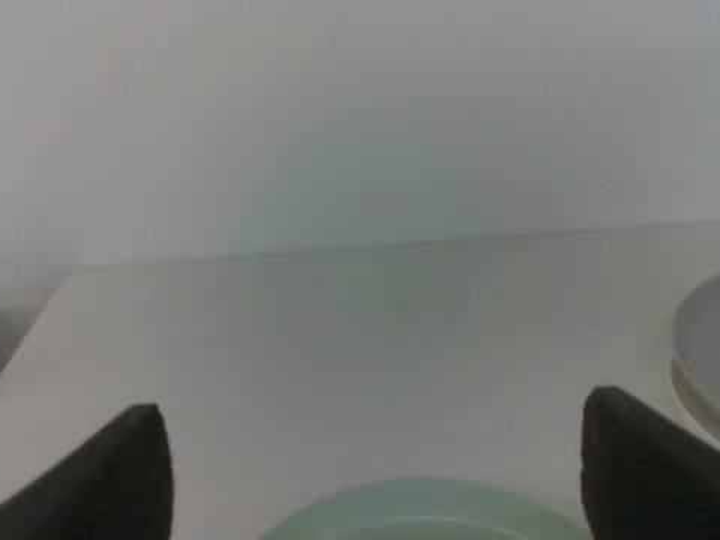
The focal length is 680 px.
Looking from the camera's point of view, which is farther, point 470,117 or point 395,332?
point 470,117

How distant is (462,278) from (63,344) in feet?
1.087

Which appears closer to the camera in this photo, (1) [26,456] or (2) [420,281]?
(1) [26,456]

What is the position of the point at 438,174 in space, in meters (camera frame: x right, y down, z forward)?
(0.073, -0.089, 0.631)

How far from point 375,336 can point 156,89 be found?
0.284 metres

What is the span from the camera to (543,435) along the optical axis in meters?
0.403

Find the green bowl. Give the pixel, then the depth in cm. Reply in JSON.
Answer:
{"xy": [428, 515], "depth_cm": 34.4}

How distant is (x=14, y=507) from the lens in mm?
83

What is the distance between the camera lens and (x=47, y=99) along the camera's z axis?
57.7 cm

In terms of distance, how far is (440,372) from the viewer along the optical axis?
0.467 m

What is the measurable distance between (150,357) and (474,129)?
0.341m

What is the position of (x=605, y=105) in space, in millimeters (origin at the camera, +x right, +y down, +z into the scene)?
(222, -149, 618)

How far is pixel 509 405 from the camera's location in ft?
1.412

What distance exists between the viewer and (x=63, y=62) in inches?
22.28

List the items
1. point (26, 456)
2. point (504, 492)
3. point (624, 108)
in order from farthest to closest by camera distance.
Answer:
1. point (624, 108)
2. point (26, 456)
3. point (504, 492)

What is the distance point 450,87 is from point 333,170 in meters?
0.127

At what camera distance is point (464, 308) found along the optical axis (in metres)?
0.550

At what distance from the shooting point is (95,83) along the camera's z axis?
1.886 ft
